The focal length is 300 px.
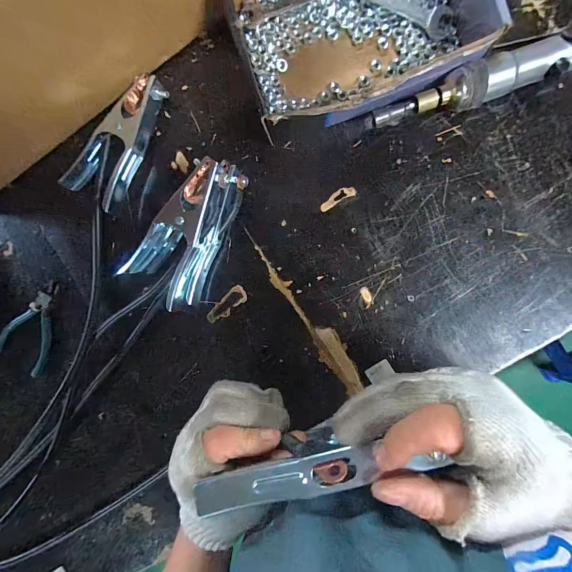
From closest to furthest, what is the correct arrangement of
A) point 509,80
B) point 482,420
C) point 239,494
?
point 482,420 < point 239,494 < point 509,80

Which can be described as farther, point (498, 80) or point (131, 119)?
point (131, 119)

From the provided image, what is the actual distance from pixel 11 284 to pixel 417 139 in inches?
21.15

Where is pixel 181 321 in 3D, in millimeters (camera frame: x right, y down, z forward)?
(-130, 45, 374)

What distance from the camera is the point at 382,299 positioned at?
1.166ft

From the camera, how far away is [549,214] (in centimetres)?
33.7

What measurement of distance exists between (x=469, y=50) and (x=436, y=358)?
1.030ft

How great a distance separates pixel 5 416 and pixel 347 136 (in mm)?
581

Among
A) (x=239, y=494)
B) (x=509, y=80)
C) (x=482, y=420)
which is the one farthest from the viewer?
(x=509, y=80)

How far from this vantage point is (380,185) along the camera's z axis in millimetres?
354

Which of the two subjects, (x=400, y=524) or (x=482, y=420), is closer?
(x=482, y=420)

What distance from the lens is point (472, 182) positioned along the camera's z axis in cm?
34.5

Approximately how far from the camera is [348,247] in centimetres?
35.8

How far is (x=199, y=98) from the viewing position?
14.66 inches

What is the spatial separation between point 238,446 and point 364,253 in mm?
244

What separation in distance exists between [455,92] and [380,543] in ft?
1.32

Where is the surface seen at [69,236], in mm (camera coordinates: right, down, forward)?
(-282, -64, 392)

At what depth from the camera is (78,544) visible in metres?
0.39

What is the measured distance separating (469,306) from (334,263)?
16.2 cm

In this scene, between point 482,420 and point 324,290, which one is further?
point 324,290

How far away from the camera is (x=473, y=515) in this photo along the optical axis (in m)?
0.16

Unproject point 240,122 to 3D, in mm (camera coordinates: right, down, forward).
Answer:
(-56, -205, 376)

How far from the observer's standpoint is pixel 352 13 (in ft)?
1.13
